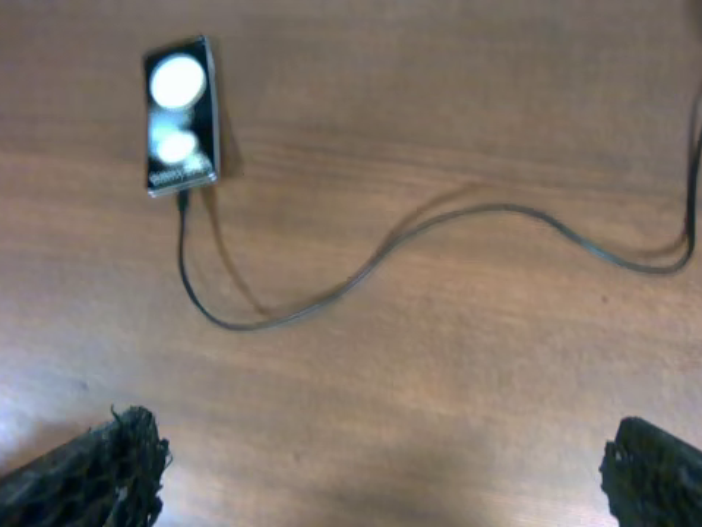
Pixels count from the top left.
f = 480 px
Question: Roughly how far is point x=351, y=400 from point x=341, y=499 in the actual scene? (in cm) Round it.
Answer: 7

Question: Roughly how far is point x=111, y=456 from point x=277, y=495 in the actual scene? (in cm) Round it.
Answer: 32

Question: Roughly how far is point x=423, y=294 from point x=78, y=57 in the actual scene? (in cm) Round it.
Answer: 46

